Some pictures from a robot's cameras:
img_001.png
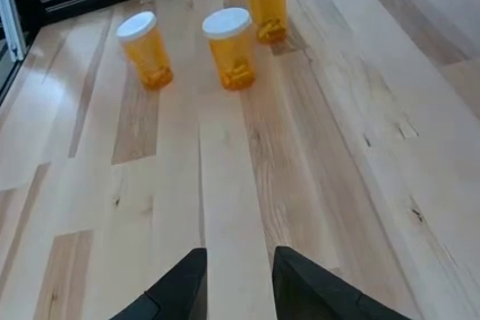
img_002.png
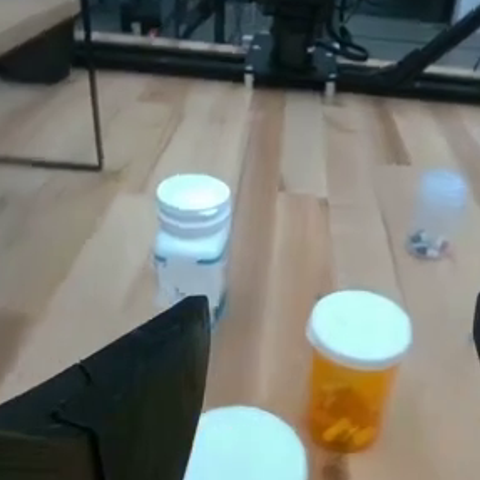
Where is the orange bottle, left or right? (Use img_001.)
left
